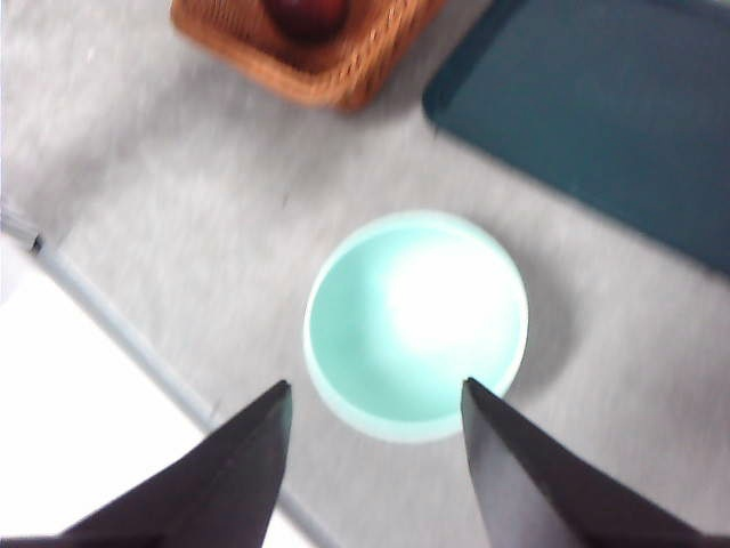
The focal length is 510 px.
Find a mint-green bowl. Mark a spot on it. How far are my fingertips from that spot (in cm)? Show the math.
Where the fingertips would meet: at (378, 396), depth ≈ 12.3 cm
Mint-green bowl: at (416, 307), depth ≈ 33.4 cm
Forward = object depth - fingertip depth = 33.4 - 12.3 = 21.1 cm
Right of the fingertips ≈ 2.7 cm
Down from the fingertips ≈ -0.7 cm
Distance = √(forward² + right² + down²) = √(21.1² + 2.7² + (-0.7)²) = 21.3 cm
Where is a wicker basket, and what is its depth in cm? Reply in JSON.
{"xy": [340, 73], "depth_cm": 33.2}
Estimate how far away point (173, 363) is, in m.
0.38
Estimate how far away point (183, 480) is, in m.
0.08
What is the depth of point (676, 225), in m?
0.30
